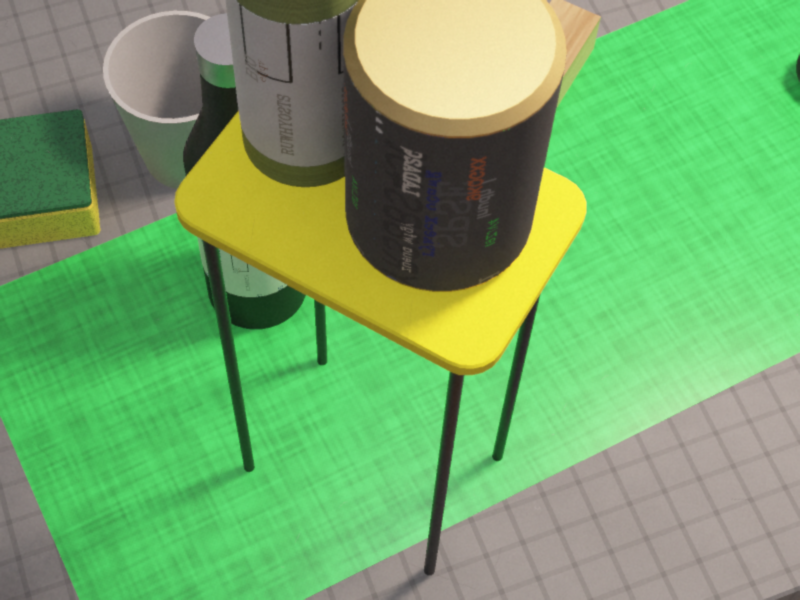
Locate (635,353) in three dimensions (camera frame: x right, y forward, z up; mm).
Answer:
(139, 843, -32)

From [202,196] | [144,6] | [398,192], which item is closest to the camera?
[398,192]

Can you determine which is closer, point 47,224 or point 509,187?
point 509,187

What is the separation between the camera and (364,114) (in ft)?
1.54

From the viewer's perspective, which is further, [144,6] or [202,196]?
[144,6]

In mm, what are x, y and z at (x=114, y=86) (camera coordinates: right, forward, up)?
(-167, 833, 125)

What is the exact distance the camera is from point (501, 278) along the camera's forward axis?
552mm

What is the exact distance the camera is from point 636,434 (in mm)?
818

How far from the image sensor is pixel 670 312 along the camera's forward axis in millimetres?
857

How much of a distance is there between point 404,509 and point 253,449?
3.63 inches

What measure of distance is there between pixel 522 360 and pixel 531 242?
0.476ft

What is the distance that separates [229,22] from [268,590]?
0.36 m

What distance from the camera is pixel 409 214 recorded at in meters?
0.50

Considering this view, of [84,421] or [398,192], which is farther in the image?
[84,421]

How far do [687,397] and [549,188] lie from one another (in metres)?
0.30

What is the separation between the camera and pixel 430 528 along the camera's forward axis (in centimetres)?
71.3

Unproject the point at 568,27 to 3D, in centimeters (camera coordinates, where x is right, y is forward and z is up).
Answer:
(10.9, 91.9, 17.5)

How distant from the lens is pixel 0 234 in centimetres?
85.1

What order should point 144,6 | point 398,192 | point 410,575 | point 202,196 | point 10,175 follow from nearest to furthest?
point 398,192, point 202,196, point 410,575, point 10,175, point 144,6

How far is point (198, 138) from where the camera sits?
71.1 centimetres

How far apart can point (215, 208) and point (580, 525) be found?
12.90 inches

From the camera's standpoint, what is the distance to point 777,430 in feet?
2.70
